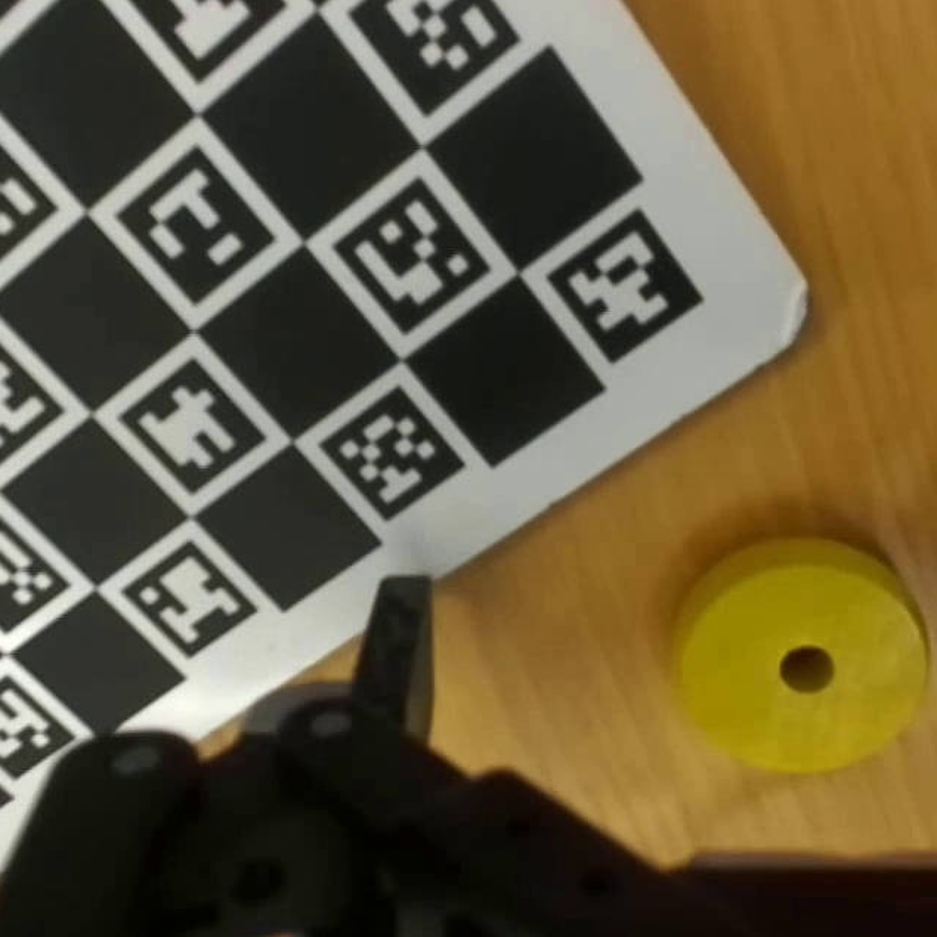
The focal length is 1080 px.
Does the yellow disc span less than 1.7 cm in width?
A) Yes
B) No
Answer:
B
What should the robot do to move the flat board at x=89, y=328 to where the yellow disc at x=797, y=711 is? Give the distances along the camera's left/right, up/down and forward/back.
A) left by 9.8 cm, down by 5.5 cm, forward by 1.4 cm
B) right by 9.8 cm, up by 5.5 cm, forward by 1.4 cm
C) left by 9.8 cm, up by 5.5 cm, forward by 1.4 cm
D) right by 9.8 cm, down by 5.5 cm, forward by 1.4 cm
Answer:
D
